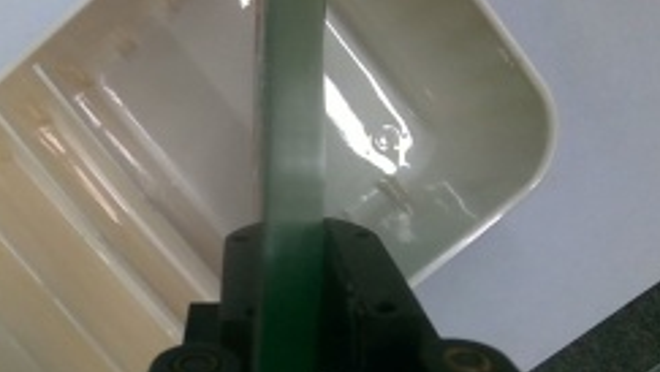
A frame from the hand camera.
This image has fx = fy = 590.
[INFO] the tray seen at (x=12, y=229) distance from viewpoint: 25 cm
[INFO] point (x=642, y=52) distance from viewpoint: 29 cm
[INFO] point (x=58, y=221) distance from viewpoint: 25 cm
[INFO] point (x=188, y=294) distance from viewpoint: 26 cm
[INFO] point (x=615, y=180) distance from viewpoint: 29 cm
[INFO] point (x=85, y=248) distance from viewpoint: 26 cm
